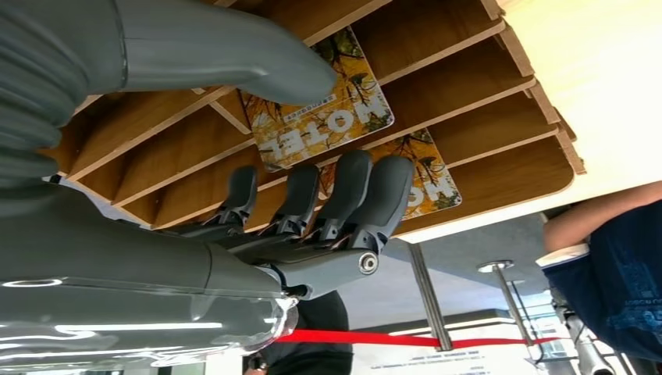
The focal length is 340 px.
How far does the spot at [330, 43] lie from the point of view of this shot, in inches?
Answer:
about 5.2 in
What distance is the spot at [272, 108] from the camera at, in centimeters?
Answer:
about 13.8 cm
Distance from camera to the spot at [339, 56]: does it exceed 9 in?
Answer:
no
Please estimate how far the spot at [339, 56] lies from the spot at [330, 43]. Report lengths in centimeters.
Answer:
about 0.7 cm
